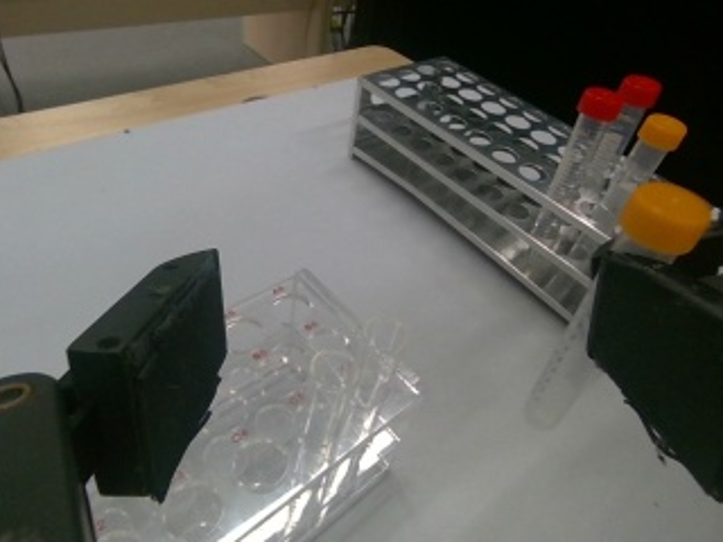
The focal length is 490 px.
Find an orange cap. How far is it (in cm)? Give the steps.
Position in the image: (665, 217)
Endpoints: (628, 199), (700, 236)
Apparent size = √((700 − 628)² + (236 − 199)²) = 81 px
True size ≈ 2.1 cm
Depth = focal length × true size ÷ apparent size = 490 × 2.1 ÷ 81 = 12.7 cm
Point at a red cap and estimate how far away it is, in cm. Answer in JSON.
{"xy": [640, 89], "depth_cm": 27.8}
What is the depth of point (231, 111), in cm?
45.8
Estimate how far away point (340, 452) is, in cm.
17.0
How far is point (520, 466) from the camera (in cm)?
24.7
